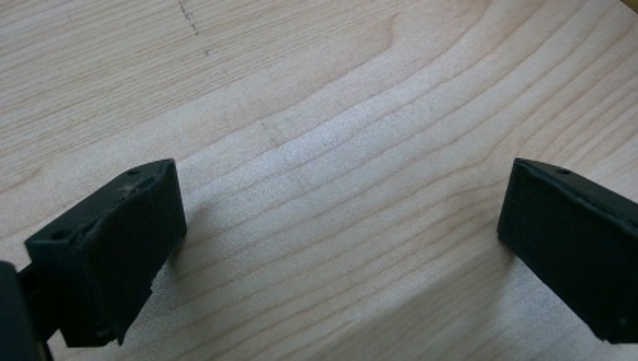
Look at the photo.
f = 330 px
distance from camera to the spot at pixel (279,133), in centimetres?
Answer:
10.8
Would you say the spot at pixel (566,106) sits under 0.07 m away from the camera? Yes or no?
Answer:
No
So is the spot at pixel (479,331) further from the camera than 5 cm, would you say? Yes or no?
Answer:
Yes
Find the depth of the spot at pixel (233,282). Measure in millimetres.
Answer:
90
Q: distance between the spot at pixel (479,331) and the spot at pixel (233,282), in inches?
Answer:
2.6
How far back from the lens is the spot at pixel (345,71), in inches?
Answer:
4.6
